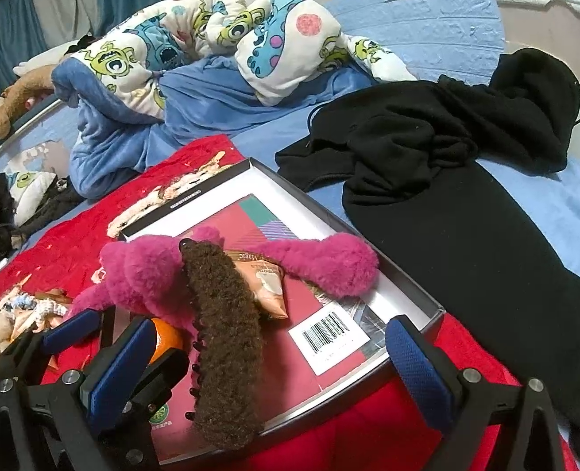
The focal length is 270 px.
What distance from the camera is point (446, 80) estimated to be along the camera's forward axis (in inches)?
10.72

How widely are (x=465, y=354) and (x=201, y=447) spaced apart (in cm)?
16.6

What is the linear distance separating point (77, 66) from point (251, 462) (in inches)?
39.44

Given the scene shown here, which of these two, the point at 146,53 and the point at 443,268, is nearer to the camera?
the point at 443,268

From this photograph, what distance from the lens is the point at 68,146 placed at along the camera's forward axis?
0.957 meters

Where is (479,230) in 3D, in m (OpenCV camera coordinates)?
(0.165, -0.005, 0.194)

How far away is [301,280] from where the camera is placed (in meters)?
0.201

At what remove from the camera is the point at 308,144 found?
447 mm

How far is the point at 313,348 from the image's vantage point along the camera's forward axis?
0.156 metres

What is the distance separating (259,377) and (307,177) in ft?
0.967

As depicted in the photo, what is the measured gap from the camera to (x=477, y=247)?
0.183 meters

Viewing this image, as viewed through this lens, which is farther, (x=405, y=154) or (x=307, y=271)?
(x=405, y=154)

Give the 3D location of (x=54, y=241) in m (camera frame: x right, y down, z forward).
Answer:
(-0.633, 0.015, 0.530)

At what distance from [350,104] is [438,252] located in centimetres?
31.3

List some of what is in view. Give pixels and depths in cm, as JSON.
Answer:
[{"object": "snack packet", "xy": [267, 287], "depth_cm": 17.4}, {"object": "cartoon-print duvet", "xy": [191, 40], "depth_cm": 85.1}, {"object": "magenta plush toy", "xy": [143, 270], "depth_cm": 13.3}, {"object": "shallow black-rimmed box", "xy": [413, 292], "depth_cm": 13.8}]

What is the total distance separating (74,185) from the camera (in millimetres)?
690

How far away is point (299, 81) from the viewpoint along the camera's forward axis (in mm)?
722

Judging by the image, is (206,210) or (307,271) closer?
(307,271)
